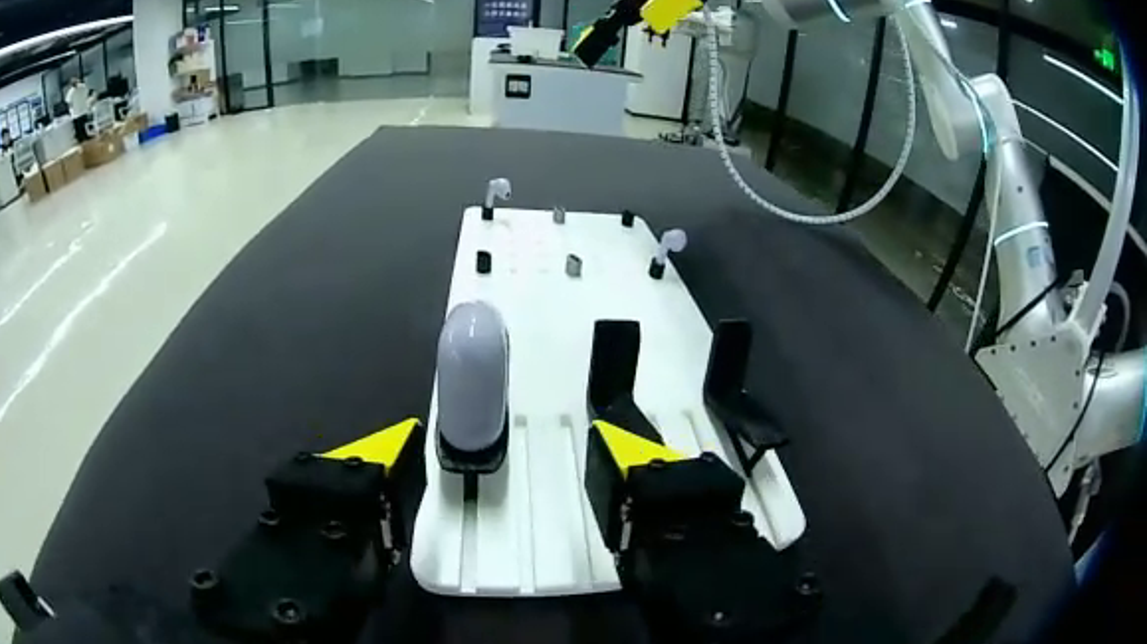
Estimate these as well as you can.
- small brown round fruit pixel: No small brown round fruit in view
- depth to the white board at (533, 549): 12 cm
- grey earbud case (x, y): (470, 379)
